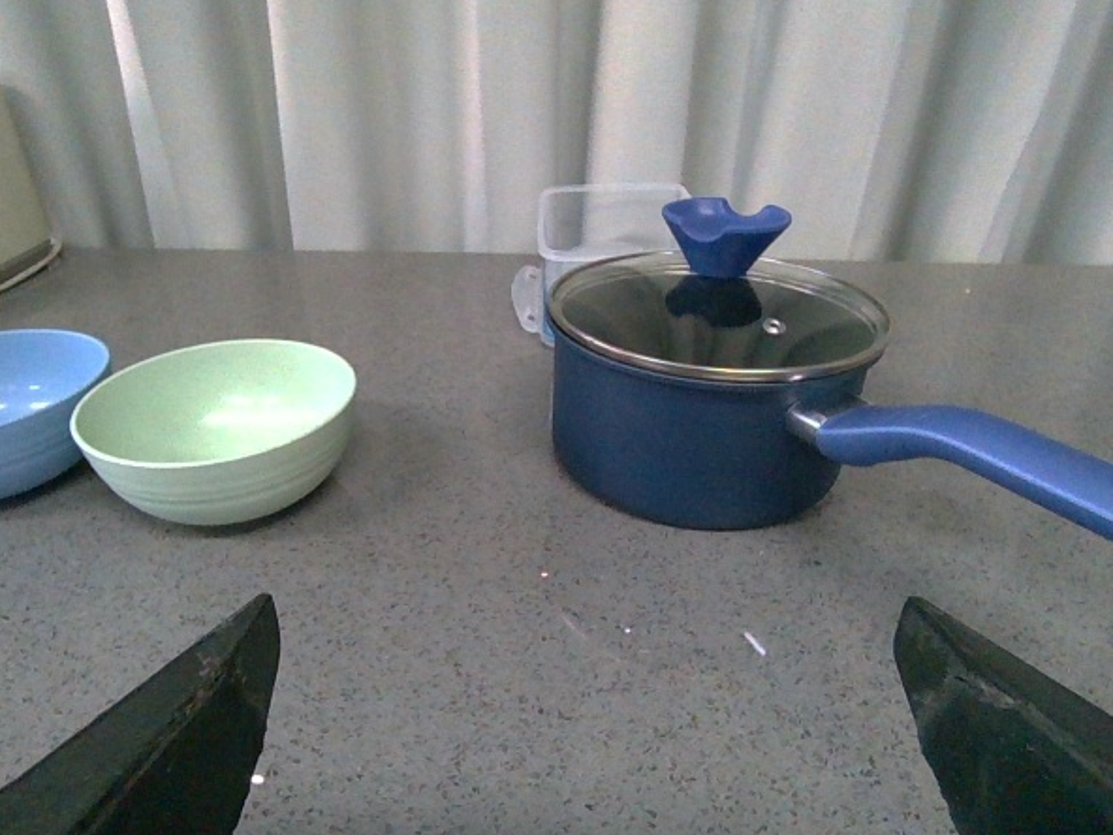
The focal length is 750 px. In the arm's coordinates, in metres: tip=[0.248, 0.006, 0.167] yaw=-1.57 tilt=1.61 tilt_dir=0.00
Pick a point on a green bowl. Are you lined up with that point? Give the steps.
Green bowl: pixel (217, 433)
Spot straight below the gripper: below the image
Gap right in the image ~ -0.180 m
Gap up in the image ~ 0.300 m
Image right, in the arm's axes = (cos(yaw), sin(yaw)) = (cos(-1.57), sin(-1.57)) = (0.001, -1.000)
Image up, in the arm's axes = (-sin(yaw), cos(yaw)) = (1.000, 0.001)
Move = gap right * image right + gap up * image up = -0.180 * (0.001, -1.000) + 0.300 * (1.000, 0.001) = (0.300, 0.180) m
New position = tip + move = (0.248, 0.006) + (0.300, 0.180) = (0.548, 0.186) m
Length of the move = sqrt(0.300**2 + 0.180**2) = 0.350 m
Lined up (within 0.02 m)? 0.350 >= 0.02, so no
